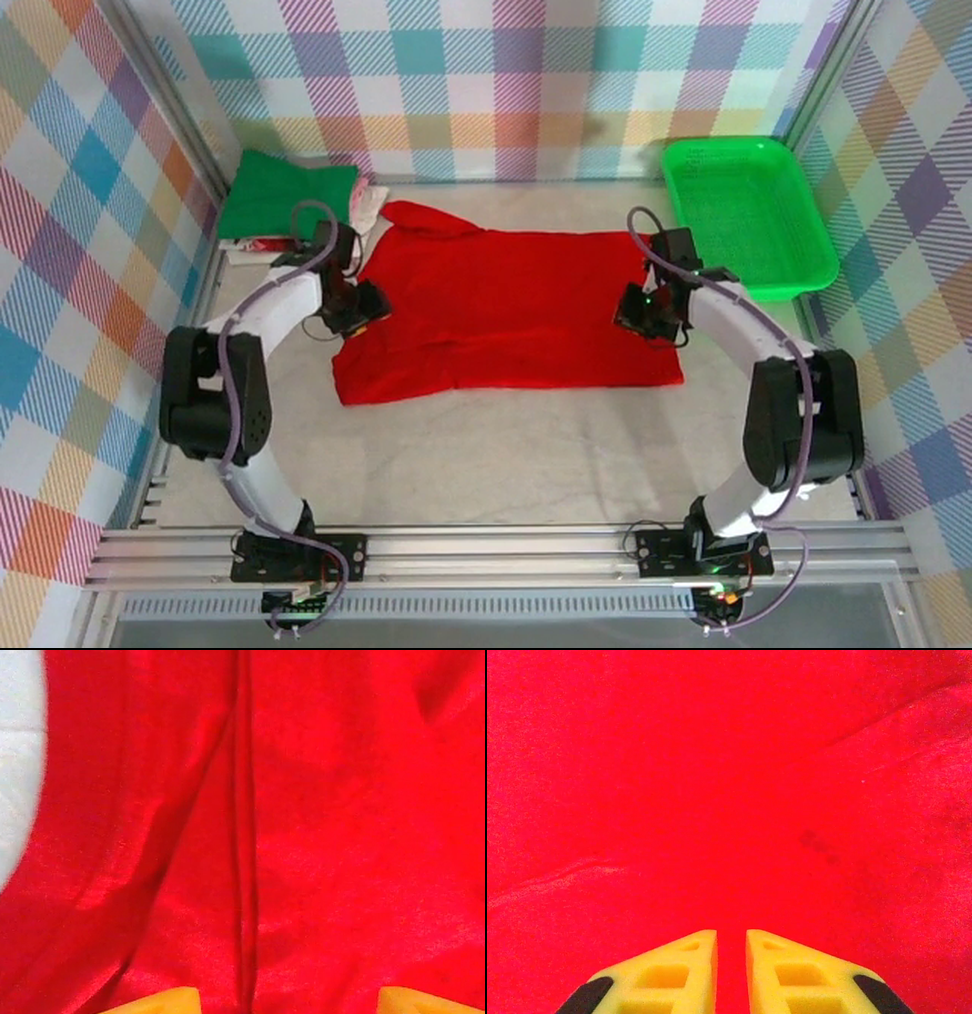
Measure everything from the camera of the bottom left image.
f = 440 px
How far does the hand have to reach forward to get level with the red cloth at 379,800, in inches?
Around 2.8 inches
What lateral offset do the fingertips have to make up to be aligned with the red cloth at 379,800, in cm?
Right by 3.1 centimeters
